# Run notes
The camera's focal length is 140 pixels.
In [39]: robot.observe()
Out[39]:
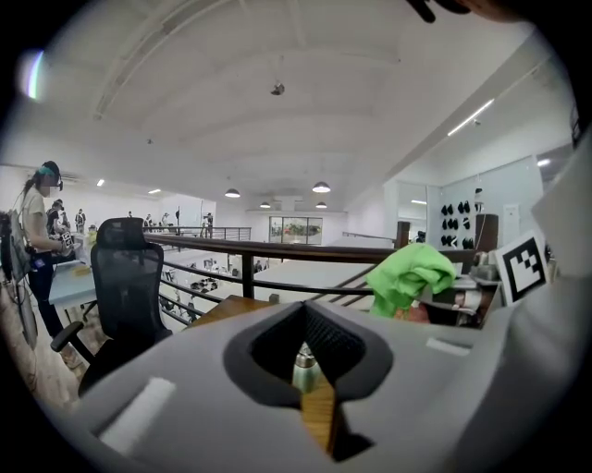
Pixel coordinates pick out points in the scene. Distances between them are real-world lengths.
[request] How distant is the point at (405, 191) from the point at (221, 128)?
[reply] About 16.0 feet
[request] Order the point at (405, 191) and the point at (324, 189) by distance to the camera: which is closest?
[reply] The point at (405, 191)
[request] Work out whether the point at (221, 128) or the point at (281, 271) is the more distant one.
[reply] The point at (221, 128)
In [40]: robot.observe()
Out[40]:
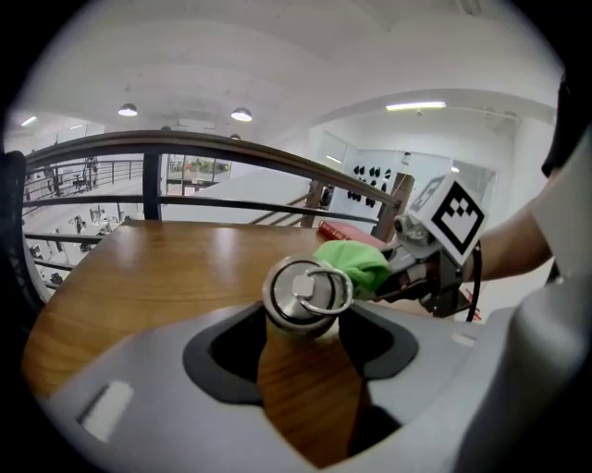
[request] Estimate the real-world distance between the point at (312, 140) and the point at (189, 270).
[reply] About 11.9 feet
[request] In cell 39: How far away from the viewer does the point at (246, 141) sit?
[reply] About 10.7 feet
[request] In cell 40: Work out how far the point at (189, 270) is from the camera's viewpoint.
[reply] About 0.7 feet
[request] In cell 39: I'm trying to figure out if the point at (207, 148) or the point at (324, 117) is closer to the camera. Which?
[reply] The point at (324, 117)
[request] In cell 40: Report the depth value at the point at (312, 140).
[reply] About 9.6 feet
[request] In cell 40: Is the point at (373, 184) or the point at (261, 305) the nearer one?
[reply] The point at (261, 305)
